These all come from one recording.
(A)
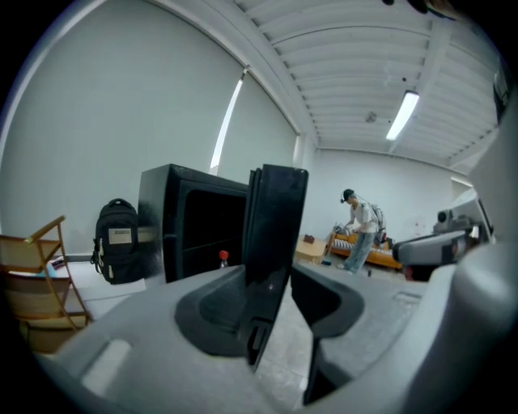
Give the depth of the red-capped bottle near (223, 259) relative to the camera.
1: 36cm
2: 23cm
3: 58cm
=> 1: 36cm
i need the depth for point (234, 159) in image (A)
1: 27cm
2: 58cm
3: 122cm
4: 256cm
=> 3: 122cm
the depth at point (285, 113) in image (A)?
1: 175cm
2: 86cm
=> 1: 175cm
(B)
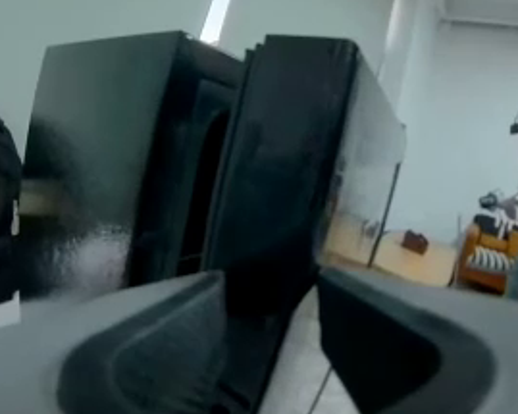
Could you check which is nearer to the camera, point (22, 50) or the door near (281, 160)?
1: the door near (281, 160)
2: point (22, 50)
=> 1: the door near (281, 160)
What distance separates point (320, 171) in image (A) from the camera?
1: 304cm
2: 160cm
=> 1: 304cm
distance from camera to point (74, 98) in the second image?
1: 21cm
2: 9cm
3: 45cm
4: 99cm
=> 1: 21cm
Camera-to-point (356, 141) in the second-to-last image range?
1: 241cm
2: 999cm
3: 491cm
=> 1: 241cm
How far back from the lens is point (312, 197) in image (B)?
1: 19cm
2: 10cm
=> 2: 10cm
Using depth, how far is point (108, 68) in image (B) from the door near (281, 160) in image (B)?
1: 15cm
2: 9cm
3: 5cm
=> 1: 15cm
